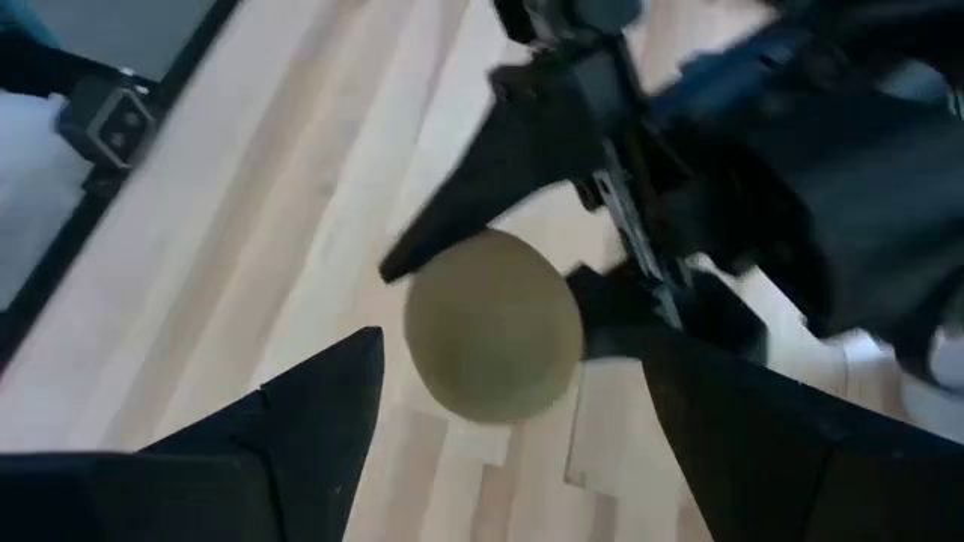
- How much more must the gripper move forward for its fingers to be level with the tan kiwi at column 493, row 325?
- About 1.8 cm, forward only.
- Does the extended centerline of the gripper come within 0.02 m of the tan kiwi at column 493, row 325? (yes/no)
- Yes.
